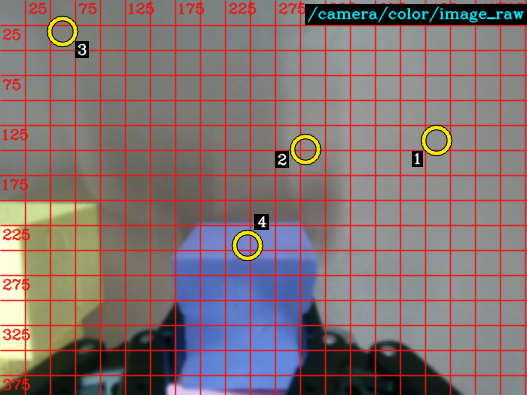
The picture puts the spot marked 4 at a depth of 0.141 m.
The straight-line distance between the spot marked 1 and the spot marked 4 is 0.120 m.
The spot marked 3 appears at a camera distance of 0.177 m.
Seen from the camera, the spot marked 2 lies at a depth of 0.180 m.
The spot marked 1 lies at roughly 0.175 m from the camera.
